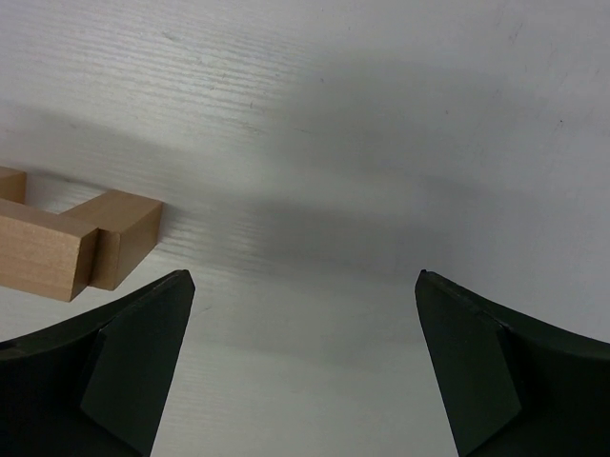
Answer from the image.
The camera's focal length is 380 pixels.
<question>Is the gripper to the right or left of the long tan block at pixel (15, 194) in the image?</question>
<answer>right</answer>
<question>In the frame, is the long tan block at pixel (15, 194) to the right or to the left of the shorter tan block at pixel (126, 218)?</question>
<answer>left</answer>
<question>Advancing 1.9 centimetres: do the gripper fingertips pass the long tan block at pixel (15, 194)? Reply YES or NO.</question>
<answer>NO</answer>
